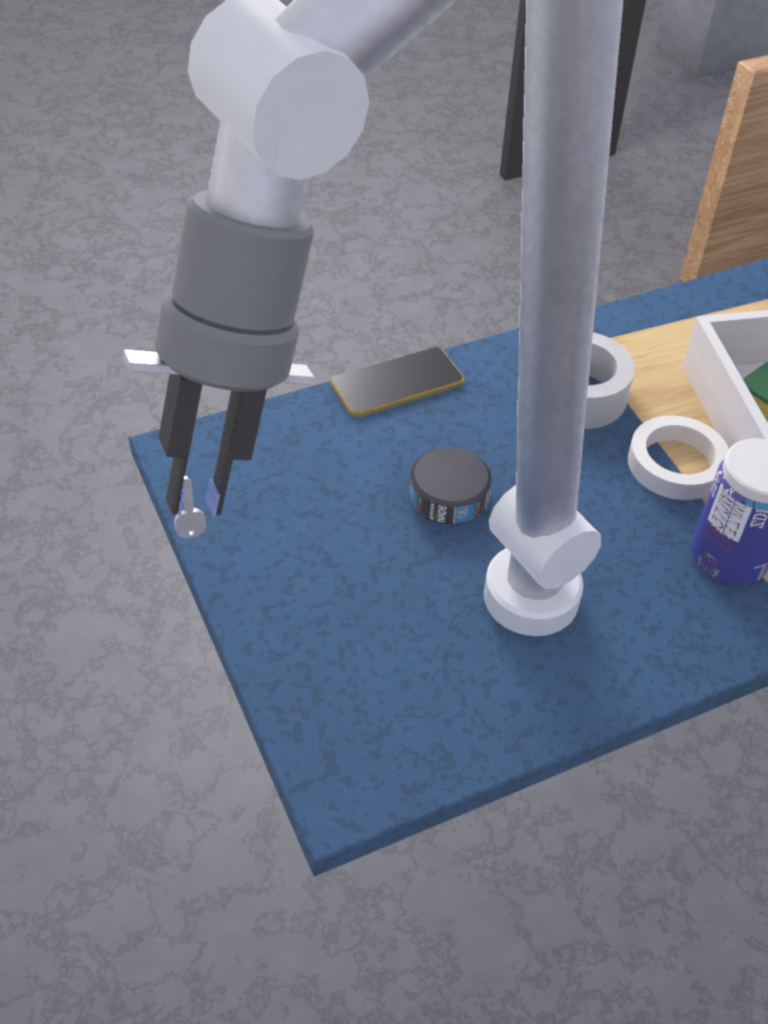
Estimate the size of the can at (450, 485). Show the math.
True size ≈ 8.3 cm
Endpoints: (410, 483), (490, 488)
Size in the image = √((490 - 410)² + (488 - 483)²) = 80 px
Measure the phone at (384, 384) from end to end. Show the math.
True size ≈ 14.5 cm
Endpoints: (340, 398), (453, 364)
Size in the image = √((453 - 340)² + (398 - 364)²) = 118 px
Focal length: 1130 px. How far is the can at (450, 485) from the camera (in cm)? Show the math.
Distance = focal length · true size / size in the image = 1130 · 8.3 / 80 = 117.2 cm
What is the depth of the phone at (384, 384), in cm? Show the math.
Distance = focal length · true size / size in the image = 1130 · 14.5 / 118 = 138.9 cm
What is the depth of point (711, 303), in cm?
143.7
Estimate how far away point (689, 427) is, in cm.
124.8
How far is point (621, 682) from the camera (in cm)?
105.0
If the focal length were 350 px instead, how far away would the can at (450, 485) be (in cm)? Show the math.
Distance = focal length · true size / size in the image = 350 · 8.3 / 80 = 36.3 cm
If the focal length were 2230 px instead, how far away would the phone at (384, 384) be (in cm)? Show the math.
Distance = focal length · true size / size in the image = 2230 · 14.5 / 118 = 274.0 cm
